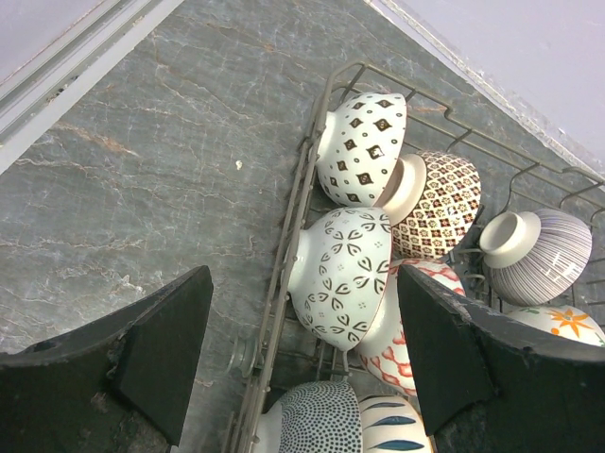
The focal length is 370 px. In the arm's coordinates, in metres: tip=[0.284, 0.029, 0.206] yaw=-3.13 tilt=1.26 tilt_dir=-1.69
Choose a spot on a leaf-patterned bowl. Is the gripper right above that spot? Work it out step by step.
Leaf-patterned bowl: at (337, 282)
Going straight down, the gripper lands at: (220, 321)
Error right in the picture ≈ 0.057 m
Error up in the picture ≈ 0.016 m
Picture right, in the arm's axes = (cos(yaw), sin(yaw)) = (cos(-3.13), sin(-3.13)) = (-1.000, -0.012)
Picture up, in the arm's axes = (-sin(yaw), cos(yaw)) = (0.012, -1.000)
Move = error right · picture right + error up · picture up = 0.057 · (-1.000, -0.012) + 0.016 · (0.012, -1.000) = (-0.057, -0.017) m
Target = tip + move = (0.284, 0.029) + (-0.057, -0.017) = (0.227, 0.012) m
Distance to move = √((-0.057)² + (-0.017)²) = 0.059 m
Lined up (within 0.02 m)? 0.059 ≥ 0.02, so no
